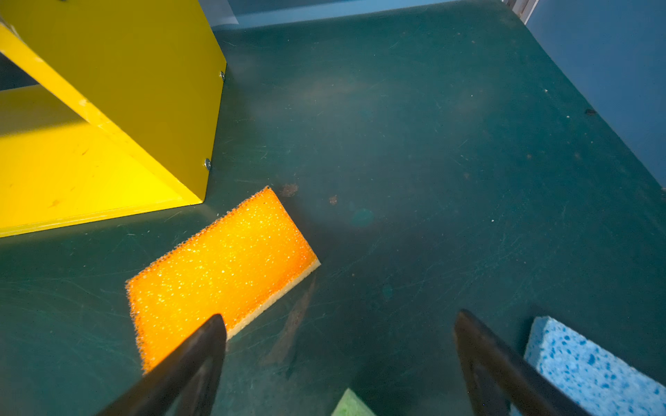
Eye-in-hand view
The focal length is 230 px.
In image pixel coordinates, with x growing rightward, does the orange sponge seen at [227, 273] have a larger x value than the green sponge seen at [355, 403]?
no
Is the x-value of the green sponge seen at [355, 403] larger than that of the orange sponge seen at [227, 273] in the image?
yes
